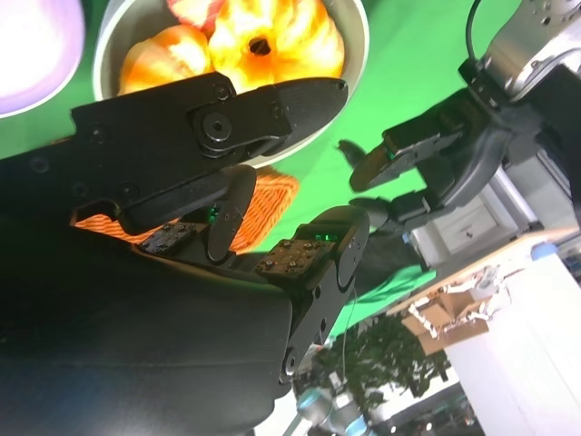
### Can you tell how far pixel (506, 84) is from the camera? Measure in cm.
23.8 cm

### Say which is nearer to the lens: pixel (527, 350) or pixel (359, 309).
pixel (359, 309)

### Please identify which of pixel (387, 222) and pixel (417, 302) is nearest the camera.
pixel (387, 222)

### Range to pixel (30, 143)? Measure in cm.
33.6 cm

